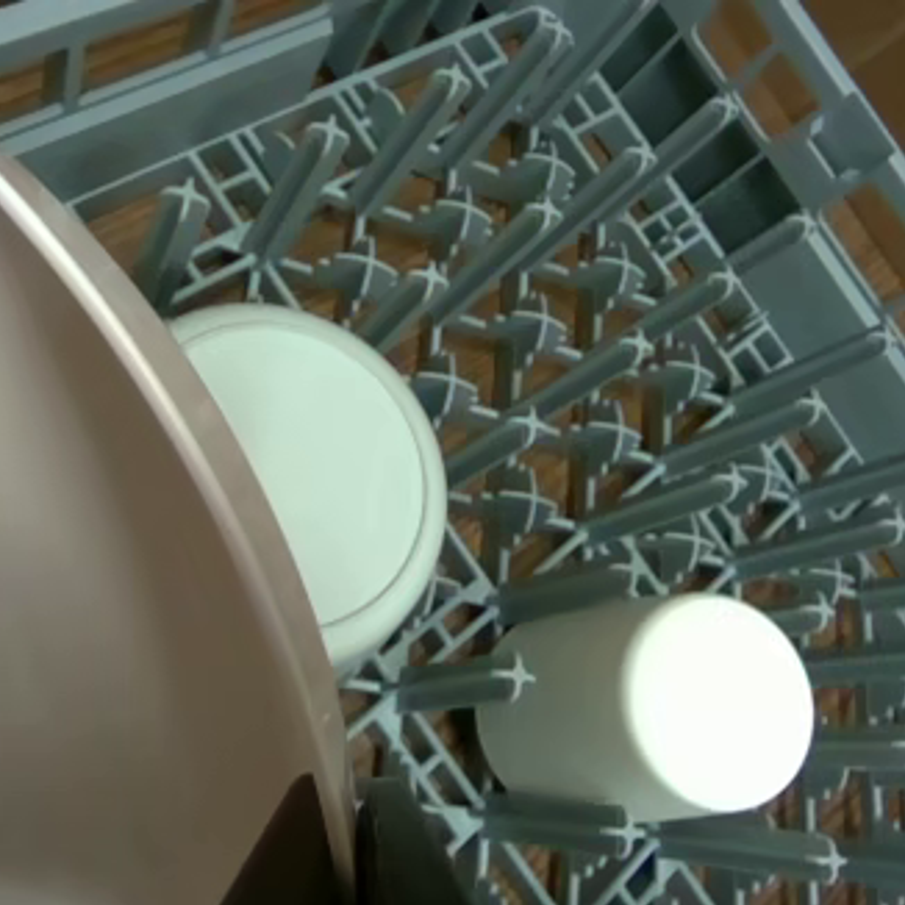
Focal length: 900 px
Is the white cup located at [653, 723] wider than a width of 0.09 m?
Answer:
no
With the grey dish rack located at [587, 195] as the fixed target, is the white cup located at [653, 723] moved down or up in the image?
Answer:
up
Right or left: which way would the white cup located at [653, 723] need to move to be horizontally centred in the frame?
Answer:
left
